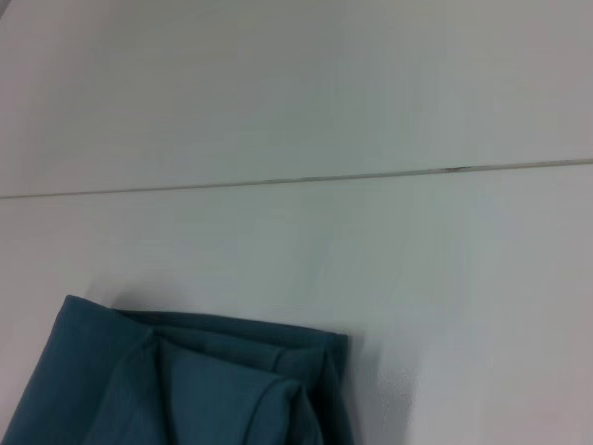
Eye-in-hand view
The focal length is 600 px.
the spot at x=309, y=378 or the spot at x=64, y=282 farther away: spot at x=64, y=282
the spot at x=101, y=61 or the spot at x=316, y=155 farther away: spot at x=101, y=61
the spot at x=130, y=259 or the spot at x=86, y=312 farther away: spot at x=130, y=259
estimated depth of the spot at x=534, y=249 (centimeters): 33.8
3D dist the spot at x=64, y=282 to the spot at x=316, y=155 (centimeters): 24.8
